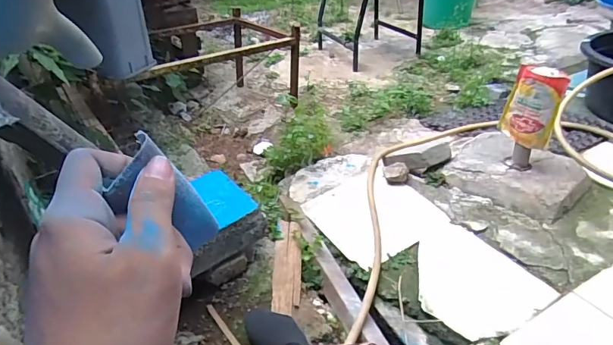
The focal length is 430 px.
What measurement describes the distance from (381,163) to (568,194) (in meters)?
0.47

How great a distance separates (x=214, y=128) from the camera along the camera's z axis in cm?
163.8

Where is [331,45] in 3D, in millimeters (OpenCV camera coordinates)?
(130, -664, 2256)

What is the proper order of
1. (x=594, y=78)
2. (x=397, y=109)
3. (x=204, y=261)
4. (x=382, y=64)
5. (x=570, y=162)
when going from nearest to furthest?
(x=204, y=261), (x=570, y=162), (x=594, y=78), (x=397, y=109), (x=382, y=64)

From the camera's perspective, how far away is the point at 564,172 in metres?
1.11

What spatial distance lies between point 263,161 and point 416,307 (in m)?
0.70

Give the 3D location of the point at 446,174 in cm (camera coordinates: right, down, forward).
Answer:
(37.8, 0.6, 117.2)

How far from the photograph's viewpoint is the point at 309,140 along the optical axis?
134.9 cm

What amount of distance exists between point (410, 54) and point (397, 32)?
0.26m

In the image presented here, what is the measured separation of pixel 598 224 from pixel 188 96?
4.972ft

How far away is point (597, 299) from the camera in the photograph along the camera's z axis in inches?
33.37

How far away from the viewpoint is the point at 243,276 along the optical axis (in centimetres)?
95.0

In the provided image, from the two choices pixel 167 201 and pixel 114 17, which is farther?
pixel 114 17

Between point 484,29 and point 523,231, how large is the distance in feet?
5.64

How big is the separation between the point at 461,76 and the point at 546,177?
860 millimetres

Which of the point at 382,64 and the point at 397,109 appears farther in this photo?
the point at 382,64

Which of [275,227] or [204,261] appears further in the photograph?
[275,227]

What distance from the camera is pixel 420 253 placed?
1.01 meters

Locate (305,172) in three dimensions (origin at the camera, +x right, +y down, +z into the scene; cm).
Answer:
(-0.2, 0.0, 128.8)

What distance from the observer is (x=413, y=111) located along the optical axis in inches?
65.25

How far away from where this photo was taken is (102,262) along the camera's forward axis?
175 millimetres

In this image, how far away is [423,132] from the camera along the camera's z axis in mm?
1532

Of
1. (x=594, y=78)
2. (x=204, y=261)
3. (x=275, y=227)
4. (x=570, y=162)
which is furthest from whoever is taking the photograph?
(x=594, y=78)
